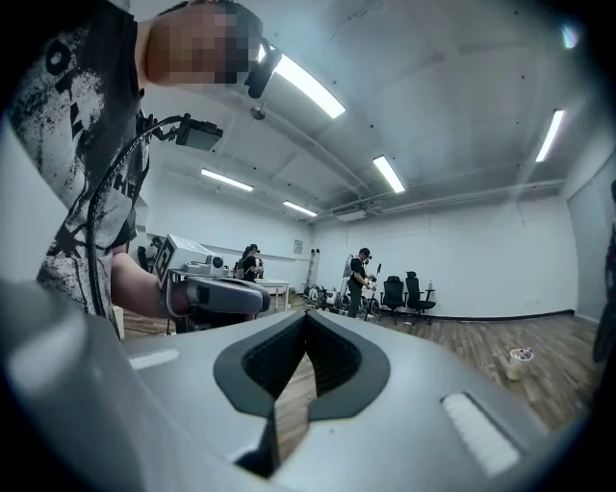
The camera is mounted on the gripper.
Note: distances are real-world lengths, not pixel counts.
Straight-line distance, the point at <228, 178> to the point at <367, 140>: 3.0 m.
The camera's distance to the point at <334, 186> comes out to 4.1 m.
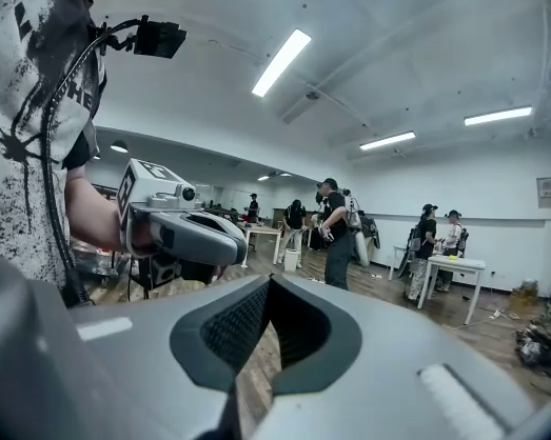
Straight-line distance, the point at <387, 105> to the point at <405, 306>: 3.6 m.
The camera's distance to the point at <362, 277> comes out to 3.2 m.
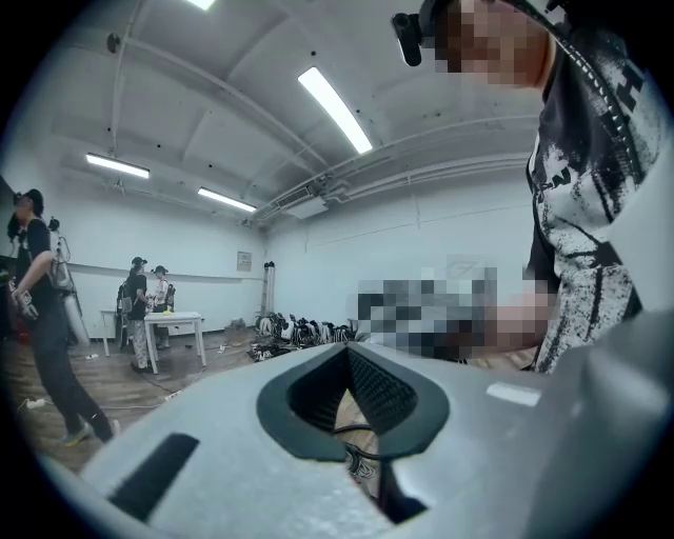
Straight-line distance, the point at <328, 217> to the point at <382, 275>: 1.9 m.
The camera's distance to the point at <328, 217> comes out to 3.7 m.
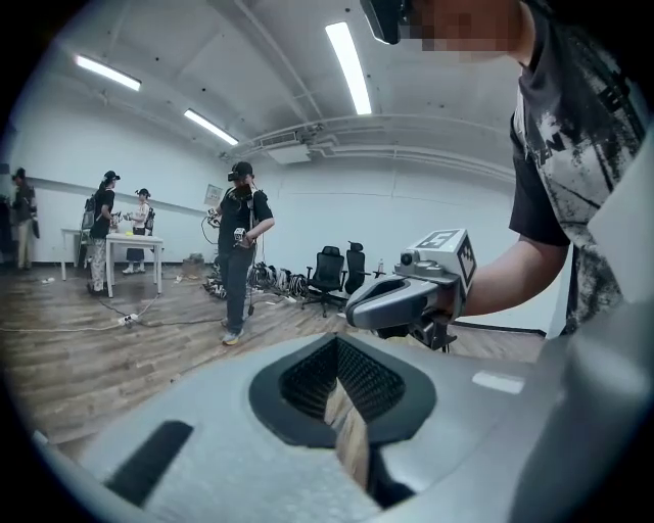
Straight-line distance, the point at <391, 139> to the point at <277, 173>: 2.9 m.
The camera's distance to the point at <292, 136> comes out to 2.4 m.
